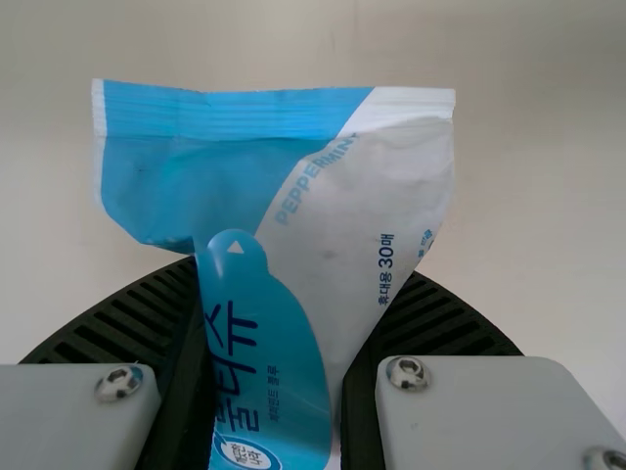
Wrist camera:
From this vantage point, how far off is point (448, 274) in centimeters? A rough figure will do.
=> 25 cm.
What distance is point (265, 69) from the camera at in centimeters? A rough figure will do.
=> 23 cm from the camera.
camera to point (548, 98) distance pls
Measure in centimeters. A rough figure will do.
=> Its depth is about 26 cm.
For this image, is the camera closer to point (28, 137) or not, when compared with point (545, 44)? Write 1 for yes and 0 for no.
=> 1
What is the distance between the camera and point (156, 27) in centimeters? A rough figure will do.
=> It's roughly 22 cm from the lens.
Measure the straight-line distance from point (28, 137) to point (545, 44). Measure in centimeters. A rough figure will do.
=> About 33 cm apart.
